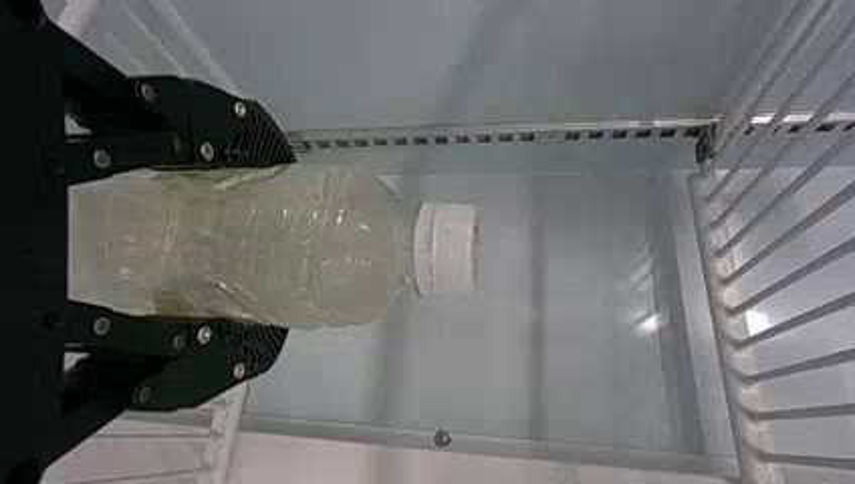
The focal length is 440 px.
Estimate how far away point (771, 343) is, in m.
0.245
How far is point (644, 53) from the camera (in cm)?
22.0
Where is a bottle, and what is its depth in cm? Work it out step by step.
Position in the image: (289, 247)
Edge pixels: (274, 168), (274, 323)
Size in the image = 323 - 168 = 155 px
Real size ≈ 5.1 cm
Depth = focal length · real size / size in the image = 440 · 5.1 / 155 = 14.5 cm
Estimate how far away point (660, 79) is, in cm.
23.4
